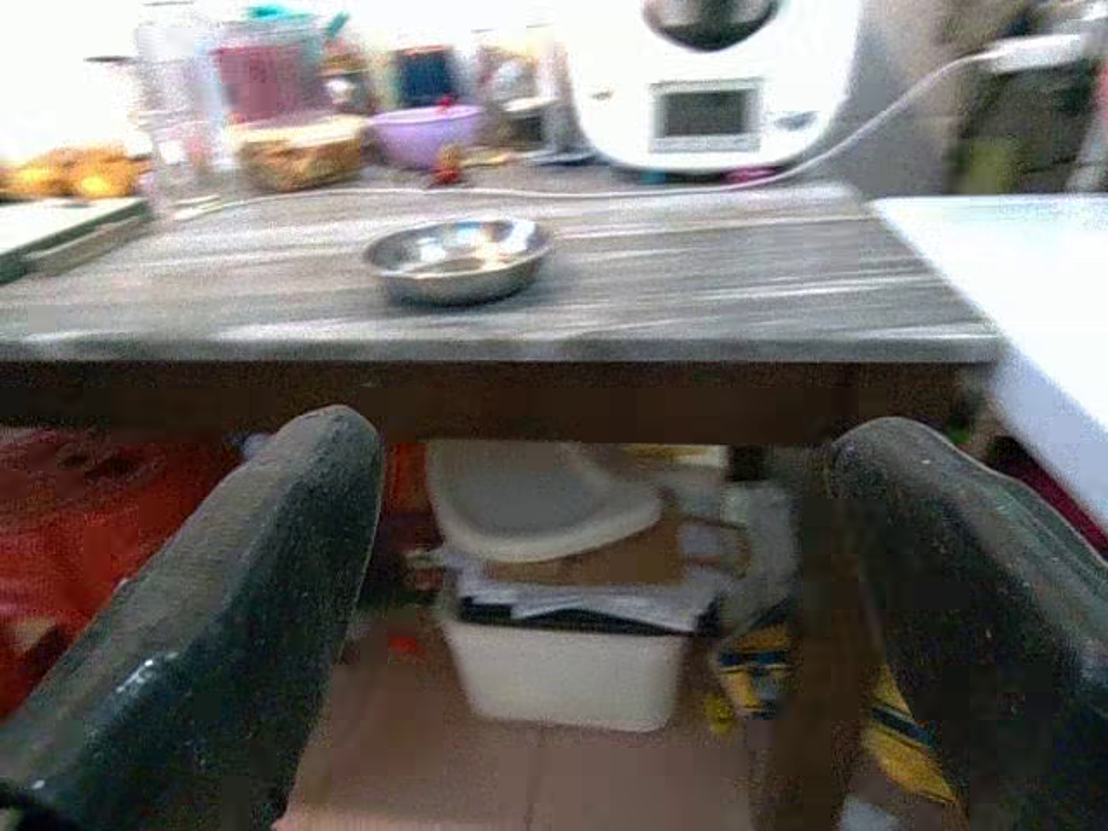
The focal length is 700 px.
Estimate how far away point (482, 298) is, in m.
0.43
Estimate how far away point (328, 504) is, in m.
0.08
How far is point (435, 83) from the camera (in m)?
0.94
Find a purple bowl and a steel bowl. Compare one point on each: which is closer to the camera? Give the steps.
Purple bowl: at (412, 134), depth: about 82.9 cm
Steel bowl: at (468, 243), depth: about 51.4 cm
Compare the depths: 51.4 < 82.9
Closer: steel bowl
